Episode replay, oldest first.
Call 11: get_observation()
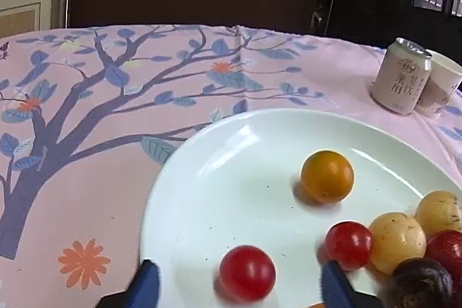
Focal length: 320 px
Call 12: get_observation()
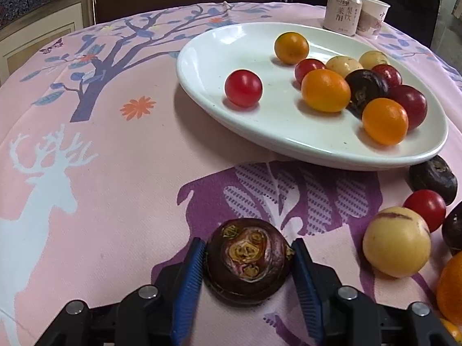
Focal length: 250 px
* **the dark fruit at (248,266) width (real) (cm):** 4.2
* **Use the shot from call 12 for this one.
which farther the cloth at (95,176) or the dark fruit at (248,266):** cloth
